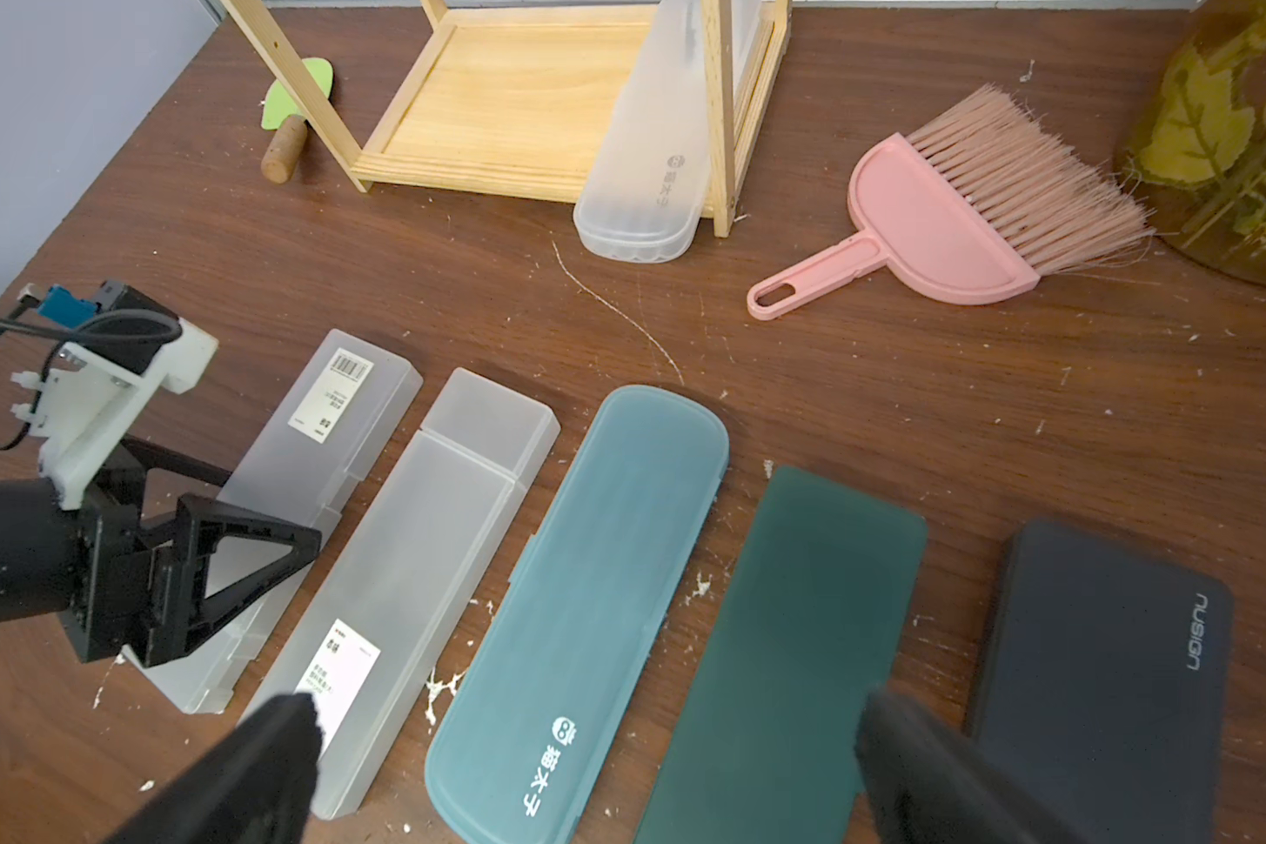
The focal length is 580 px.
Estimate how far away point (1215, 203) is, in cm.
28.5
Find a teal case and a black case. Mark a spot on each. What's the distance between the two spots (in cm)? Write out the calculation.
Teal case: at (524, 736), depth ≈ 27.1 cm
Black case: at (1104, 664), depth ≈ 22.4 cm
Offset in the image plane ≈ 23.1 cm
Depth offset = 27.1 - 22.4 = 4.7 cm
Total distance = √(offset in the image plane² + depth offset²) = √(23.1² + 4.7²) = 23.6 cm
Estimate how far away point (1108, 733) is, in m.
0.21
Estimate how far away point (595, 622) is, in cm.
28.7
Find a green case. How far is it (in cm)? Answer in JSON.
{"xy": [756, 783], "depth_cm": 23.7}
